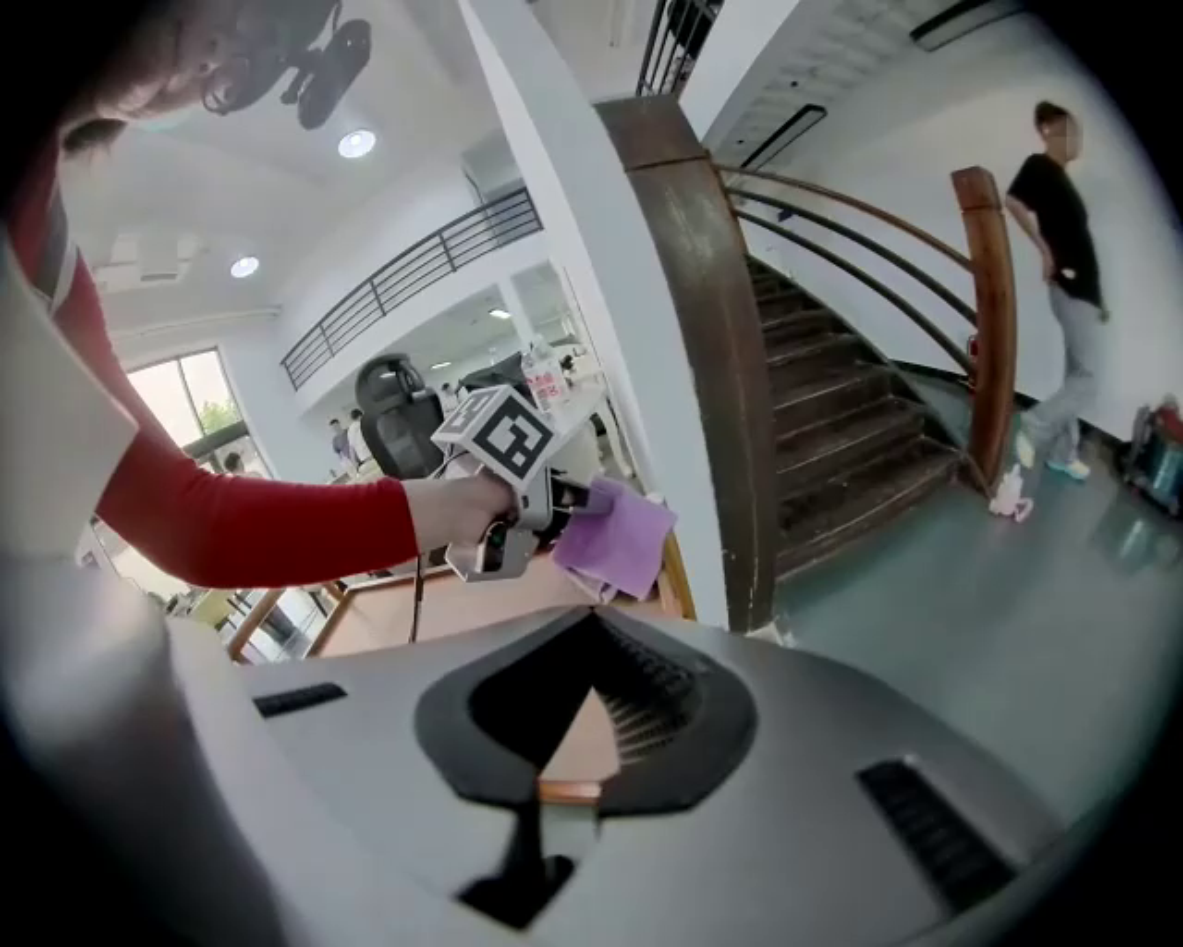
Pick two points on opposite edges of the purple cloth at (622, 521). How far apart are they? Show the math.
Actual size ~ 11.3 cm
Edge pixels: (599, 578), (635, 490)
Apparent size = sqrt((635 - 599)**2 + (578 - 490)**2) = 95 px
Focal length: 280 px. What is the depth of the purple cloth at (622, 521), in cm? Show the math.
Depth = focal length * actual size / apparent size = 280 * 11.3 / 95 = 33.3 cm
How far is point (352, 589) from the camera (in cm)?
45.7
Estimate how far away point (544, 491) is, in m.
0.253
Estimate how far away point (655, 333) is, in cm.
40.0
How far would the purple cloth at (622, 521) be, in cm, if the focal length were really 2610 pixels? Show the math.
Depth = focal length * actual size / apparent size = 2610 * 11.3 / 95 = 310.5 cm
